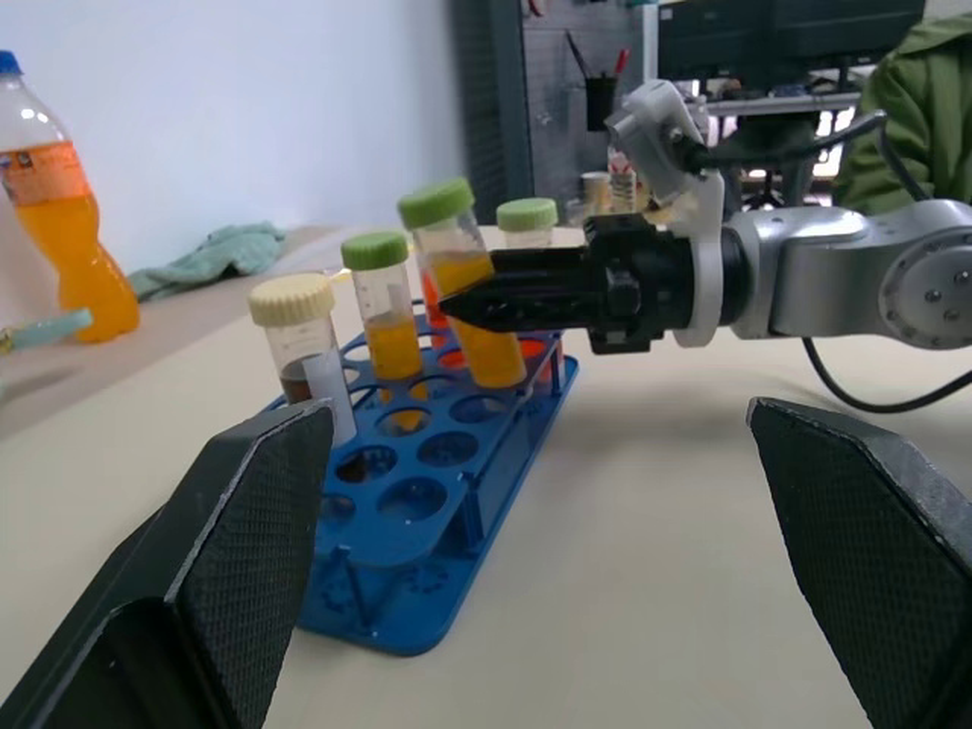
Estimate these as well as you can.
How much jaw opening does the pale yellow cap at pixel [295, 299] require in cm? A rough figure will do. Leave out the unit.
3
how far away is the green cap at pixel [436, 204] from the pale yellow cap at pixel [295, 299]
Answer in cm. A rough figure will do. Leave out the unit.
13
